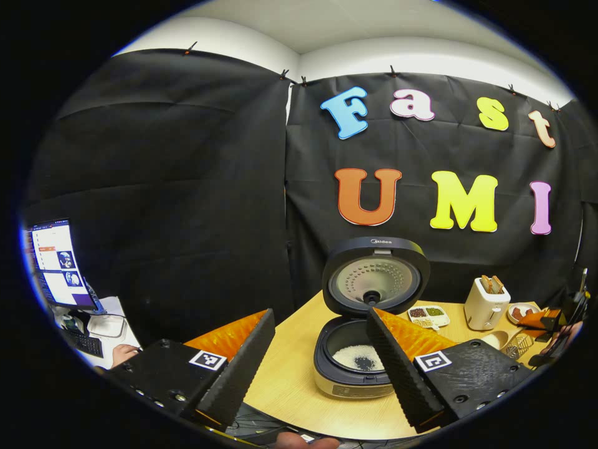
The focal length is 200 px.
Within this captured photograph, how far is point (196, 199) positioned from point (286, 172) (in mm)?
491

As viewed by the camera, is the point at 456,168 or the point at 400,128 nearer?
the point at 456,168

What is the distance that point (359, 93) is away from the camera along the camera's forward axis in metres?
0.784

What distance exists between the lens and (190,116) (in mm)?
616

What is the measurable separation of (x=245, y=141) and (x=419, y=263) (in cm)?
86.8

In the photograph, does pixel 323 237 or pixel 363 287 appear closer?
pixel 363 287

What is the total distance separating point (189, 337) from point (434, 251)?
1.224m

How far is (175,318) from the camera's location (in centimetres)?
66.6

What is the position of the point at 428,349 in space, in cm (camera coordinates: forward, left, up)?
(6.6, -6.3, -7.4)

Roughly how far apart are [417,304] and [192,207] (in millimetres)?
1005

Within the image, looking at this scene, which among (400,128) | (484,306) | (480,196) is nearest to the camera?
(484,306)

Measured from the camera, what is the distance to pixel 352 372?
9.79 inches

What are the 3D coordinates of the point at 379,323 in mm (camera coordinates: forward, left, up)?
(109, -51, -76)

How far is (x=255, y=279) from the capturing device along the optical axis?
93.4 centimetres

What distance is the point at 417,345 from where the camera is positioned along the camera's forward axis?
73 millimetres

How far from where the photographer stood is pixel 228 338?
0.094 metres

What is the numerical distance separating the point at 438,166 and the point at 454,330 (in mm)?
755

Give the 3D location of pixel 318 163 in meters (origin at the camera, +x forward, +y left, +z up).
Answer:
(0.947, -0.091, 0.349)

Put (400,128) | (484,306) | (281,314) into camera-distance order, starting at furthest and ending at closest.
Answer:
(281,314) > (400,128) > (484,306)

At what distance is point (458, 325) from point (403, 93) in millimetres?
1172

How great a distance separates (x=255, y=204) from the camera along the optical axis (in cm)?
90.4

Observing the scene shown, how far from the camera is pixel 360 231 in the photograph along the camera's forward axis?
2.888ft

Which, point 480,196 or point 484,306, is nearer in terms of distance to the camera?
point 484,306
